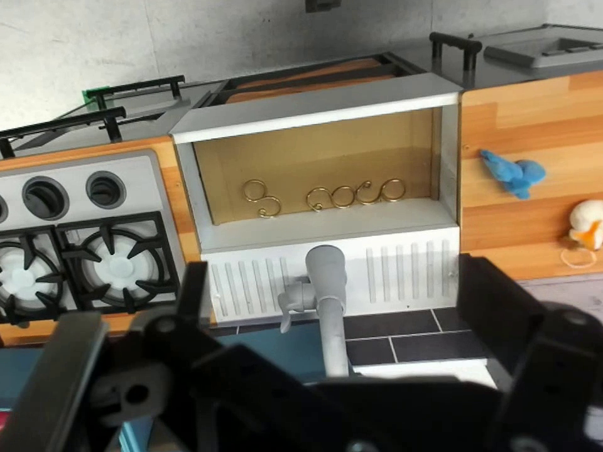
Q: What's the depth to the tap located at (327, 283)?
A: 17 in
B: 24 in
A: B
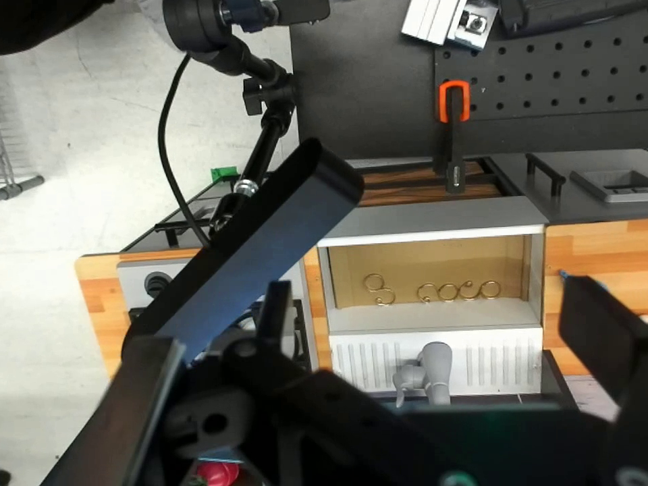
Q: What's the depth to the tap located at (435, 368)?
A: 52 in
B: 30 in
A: B
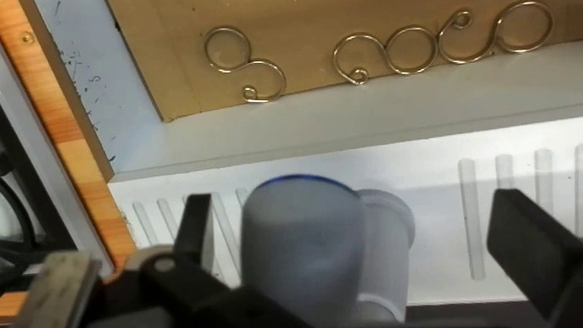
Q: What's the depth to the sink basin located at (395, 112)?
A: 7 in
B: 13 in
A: B
